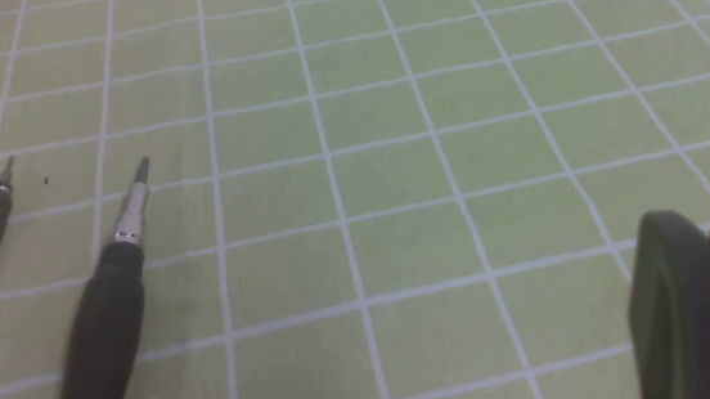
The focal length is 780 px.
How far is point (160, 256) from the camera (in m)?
0.307
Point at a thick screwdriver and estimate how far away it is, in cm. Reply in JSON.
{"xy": [109, 318], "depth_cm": 27.6}
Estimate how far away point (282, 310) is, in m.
0.286
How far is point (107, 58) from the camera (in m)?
0.403
